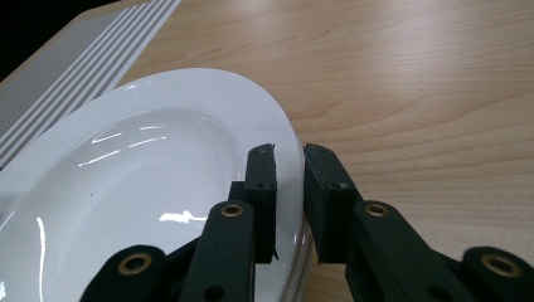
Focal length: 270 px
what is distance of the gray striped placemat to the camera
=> roughly 418 millimetres
